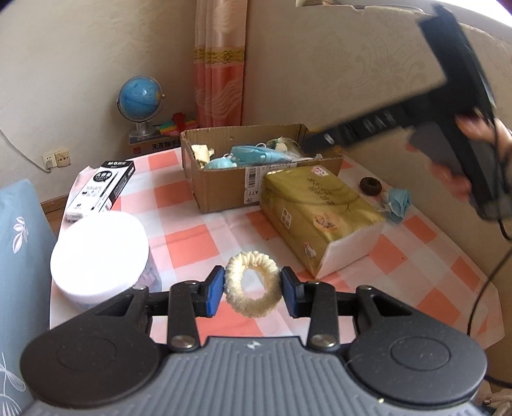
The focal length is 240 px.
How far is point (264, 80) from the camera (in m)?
0.714
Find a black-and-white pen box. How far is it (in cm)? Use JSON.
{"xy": [102, 189], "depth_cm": 31.5}
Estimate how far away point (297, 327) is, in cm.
20.2
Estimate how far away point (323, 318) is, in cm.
7.2
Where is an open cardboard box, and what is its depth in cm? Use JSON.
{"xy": [221, 189], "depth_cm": 29.7}
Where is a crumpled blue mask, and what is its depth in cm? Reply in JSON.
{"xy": [398, 199], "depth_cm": 31.6}
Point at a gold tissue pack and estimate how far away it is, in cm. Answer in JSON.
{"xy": [314, 204], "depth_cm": 24.8}
